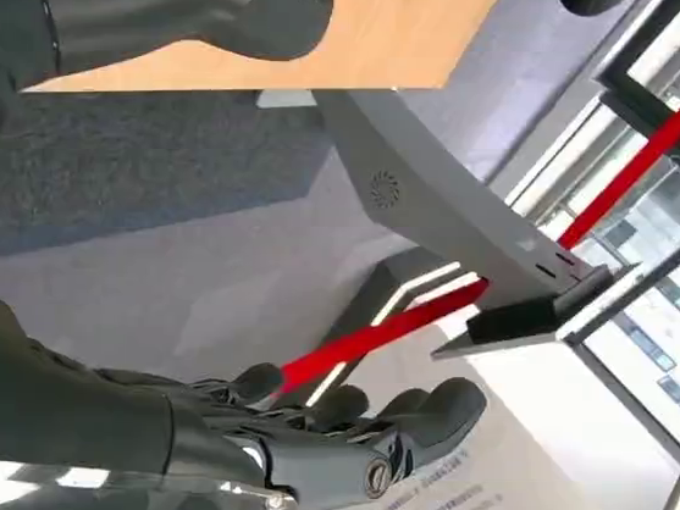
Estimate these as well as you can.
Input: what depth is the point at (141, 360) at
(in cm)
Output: 271.1 cm
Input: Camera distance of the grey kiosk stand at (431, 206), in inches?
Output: 52.8 in
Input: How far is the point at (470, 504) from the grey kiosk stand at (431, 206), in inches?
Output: 136.8 in
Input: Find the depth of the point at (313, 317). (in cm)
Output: 398.4 cm
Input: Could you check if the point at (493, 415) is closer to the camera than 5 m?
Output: Yes
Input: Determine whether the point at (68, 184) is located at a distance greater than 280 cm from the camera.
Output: No
